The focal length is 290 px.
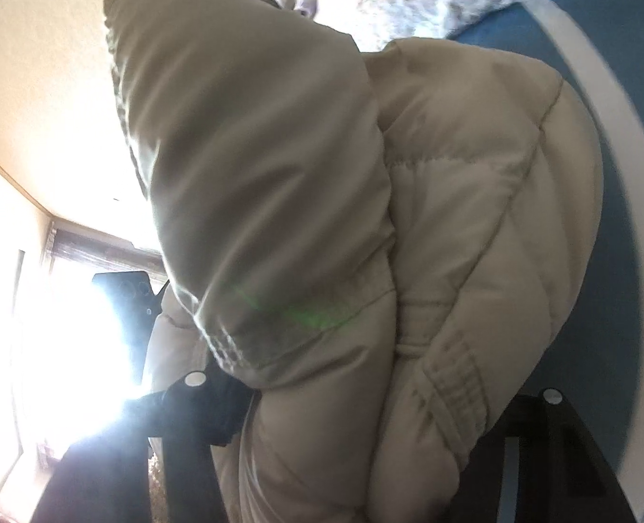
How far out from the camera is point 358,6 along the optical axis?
18.1cm

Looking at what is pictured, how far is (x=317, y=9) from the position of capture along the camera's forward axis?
216mm

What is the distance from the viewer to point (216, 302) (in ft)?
0.214

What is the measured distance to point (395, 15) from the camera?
0.175m

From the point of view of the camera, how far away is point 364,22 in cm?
19.5

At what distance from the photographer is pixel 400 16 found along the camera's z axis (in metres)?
0.174

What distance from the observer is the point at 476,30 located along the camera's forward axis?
169 millimetres

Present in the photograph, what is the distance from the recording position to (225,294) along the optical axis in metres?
0.064
